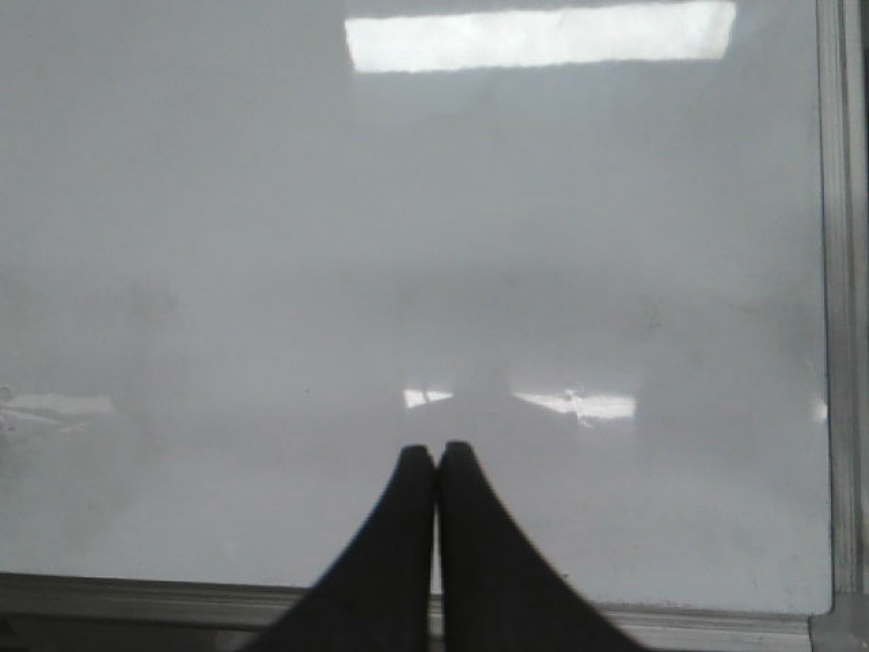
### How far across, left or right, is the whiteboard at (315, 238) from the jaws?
Left 5.8 centimetres

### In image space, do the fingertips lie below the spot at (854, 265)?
Yes

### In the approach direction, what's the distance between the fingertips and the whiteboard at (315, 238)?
Roughly 21.8 centimetres

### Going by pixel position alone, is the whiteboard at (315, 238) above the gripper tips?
Yes

